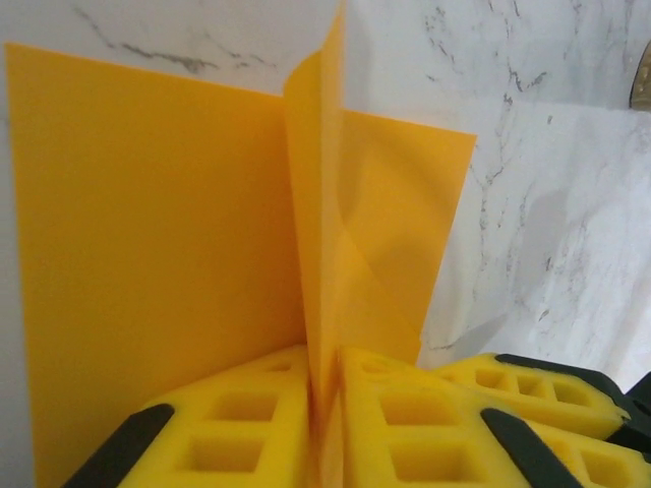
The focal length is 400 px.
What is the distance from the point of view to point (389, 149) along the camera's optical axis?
0.088 m

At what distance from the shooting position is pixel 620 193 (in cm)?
27.8

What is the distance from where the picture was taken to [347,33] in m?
0.072

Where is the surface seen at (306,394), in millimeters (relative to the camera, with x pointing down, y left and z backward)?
(26, 3, -69)

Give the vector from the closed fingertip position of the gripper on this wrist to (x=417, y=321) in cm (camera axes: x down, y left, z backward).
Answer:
(-0.6, -2.7, -2.3)

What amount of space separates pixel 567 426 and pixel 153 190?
13.1 centimetres

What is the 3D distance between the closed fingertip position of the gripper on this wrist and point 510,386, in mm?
69

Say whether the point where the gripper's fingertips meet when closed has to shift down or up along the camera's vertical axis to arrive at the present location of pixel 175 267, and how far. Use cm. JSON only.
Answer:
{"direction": "up", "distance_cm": 2.6}

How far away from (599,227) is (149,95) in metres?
0.294

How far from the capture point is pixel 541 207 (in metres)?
0.172

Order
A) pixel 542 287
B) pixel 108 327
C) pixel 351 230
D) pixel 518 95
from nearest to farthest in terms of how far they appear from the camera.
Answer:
pixel 108 327, pixel 351 230, pixel 518 95, pixel 542 287

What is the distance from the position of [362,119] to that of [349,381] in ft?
0.167

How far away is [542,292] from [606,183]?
88mm

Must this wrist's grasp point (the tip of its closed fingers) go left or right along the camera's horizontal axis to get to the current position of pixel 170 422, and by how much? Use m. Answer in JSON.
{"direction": "left", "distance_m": 0.024}

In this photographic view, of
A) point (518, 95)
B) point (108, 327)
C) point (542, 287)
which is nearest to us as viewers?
point (108, 327)

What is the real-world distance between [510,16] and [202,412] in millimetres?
122

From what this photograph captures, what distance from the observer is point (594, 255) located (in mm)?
279

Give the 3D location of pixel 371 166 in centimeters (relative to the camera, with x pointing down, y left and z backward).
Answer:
(-1.6, -1.0, -8.6)

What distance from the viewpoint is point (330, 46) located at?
0.228ft

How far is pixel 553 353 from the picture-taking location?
285mm

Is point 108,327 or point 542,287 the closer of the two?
point 108,327

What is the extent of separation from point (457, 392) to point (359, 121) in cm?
5.4

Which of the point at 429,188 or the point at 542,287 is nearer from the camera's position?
the point at 429,188

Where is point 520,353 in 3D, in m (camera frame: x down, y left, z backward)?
(0.062, -0.109, -0.220)

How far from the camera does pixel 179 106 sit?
2.19 inches

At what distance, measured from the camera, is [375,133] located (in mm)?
84

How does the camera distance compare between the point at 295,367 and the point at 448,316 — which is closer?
the point at 295,367
